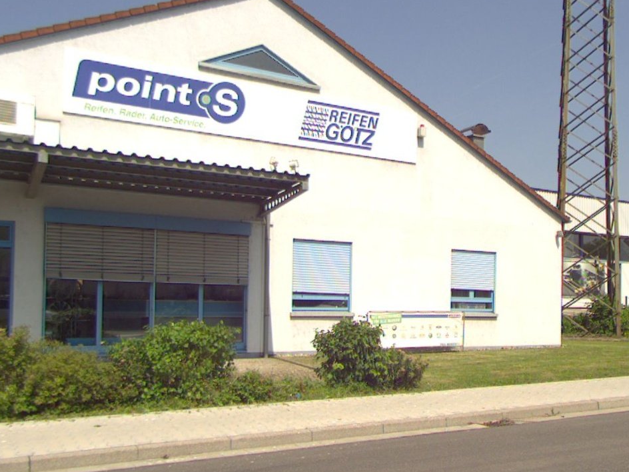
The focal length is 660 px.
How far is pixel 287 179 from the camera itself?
14.5 m

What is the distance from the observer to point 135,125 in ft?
48.7

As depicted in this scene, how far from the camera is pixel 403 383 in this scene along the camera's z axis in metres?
10.8

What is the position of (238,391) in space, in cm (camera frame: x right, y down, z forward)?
(-108, 215, 940)

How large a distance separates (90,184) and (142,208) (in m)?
1.16

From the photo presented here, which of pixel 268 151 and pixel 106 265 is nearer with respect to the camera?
pixel 106 265

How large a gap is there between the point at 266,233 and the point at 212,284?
330 centimetres

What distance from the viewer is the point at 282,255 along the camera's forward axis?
16.2 metres

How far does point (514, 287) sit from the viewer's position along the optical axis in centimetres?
1976

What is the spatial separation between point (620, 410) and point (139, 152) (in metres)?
10.9

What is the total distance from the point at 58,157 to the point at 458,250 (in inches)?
438

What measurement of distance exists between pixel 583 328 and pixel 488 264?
360 inches

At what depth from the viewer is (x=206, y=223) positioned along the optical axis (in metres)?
15.3

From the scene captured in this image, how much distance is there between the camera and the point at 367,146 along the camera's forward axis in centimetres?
1755

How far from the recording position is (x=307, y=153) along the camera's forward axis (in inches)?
660

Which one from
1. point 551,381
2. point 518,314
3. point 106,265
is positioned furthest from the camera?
point 518,314

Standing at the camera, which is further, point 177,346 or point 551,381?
point 551,381

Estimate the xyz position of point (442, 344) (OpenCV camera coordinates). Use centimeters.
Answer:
(361, 294, 1819)

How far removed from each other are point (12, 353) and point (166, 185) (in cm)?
714

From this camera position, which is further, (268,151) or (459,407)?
(268,151)

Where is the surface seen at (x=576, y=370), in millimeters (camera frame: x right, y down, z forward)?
(5244, 2569, 12693)

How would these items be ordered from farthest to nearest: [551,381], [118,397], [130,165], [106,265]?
[106,265], [130,165], [551,381], [118,397]

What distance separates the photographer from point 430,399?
9380mm
